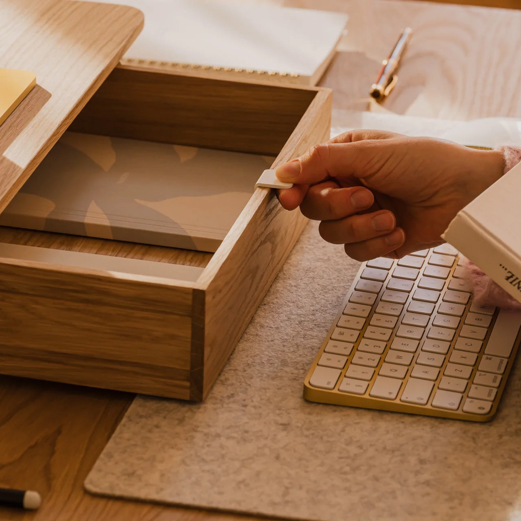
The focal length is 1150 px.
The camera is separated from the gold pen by 1057mm.
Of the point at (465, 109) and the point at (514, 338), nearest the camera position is the point at (514, 338).
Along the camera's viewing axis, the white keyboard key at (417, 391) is 666mm out.
